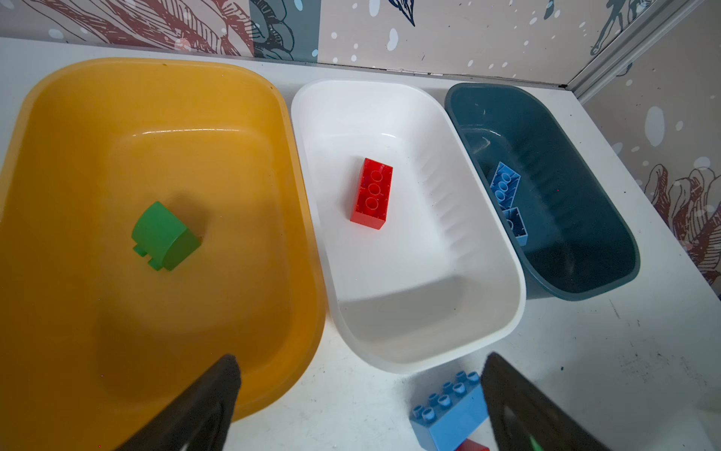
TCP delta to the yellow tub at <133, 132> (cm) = left 20.1, up 5.1, forward 17.8
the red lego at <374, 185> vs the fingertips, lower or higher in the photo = higher
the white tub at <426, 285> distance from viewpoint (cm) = 25.0
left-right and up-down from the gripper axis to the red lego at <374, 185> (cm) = right 1.8, up 0.2
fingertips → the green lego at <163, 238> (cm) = 16.8
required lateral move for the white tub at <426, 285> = right
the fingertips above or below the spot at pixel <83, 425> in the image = above
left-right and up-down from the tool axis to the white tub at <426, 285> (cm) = right 6.9, down 7.9
